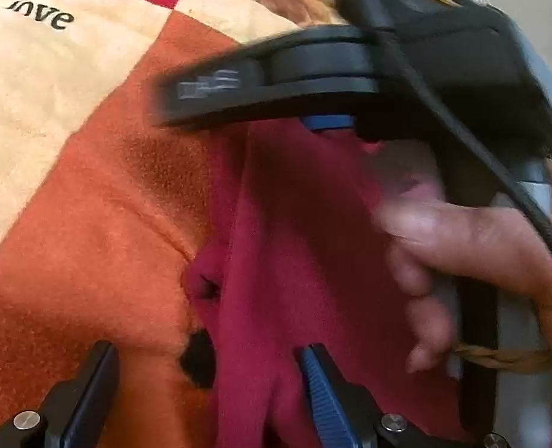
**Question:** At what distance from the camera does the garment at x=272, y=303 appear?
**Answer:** About 0.131 m.

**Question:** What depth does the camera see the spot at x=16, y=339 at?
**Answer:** Its depth is about 0.091 m.

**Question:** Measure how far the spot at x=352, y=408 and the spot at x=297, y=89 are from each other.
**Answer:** 0.085 m

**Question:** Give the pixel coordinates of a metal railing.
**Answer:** I don't see the metal railing anywhere in the frame.

